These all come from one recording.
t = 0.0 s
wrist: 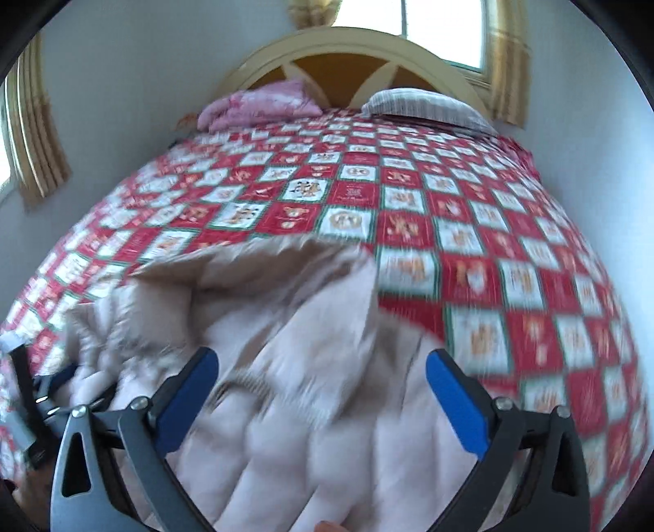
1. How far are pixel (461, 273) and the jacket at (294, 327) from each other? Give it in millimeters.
around 227 mm
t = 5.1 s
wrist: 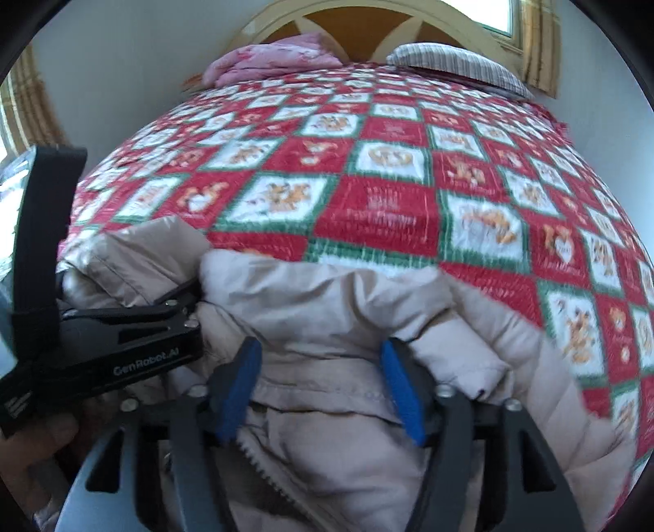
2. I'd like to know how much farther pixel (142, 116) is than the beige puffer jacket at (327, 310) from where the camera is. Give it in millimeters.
around 1045 mm
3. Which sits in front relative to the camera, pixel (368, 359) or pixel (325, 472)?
pixel (325, 472)
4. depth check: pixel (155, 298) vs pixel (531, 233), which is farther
pixel (531, 233)
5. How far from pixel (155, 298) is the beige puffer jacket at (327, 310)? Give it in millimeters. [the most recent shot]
around 102 mm
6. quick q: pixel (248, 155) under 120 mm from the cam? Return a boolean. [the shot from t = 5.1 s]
false
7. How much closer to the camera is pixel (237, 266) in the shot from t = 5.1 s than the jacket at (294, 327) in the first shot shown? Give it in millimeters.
72 mm
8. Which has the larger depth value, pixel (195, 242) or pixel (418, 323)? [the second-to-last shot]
pixel (195, 242)
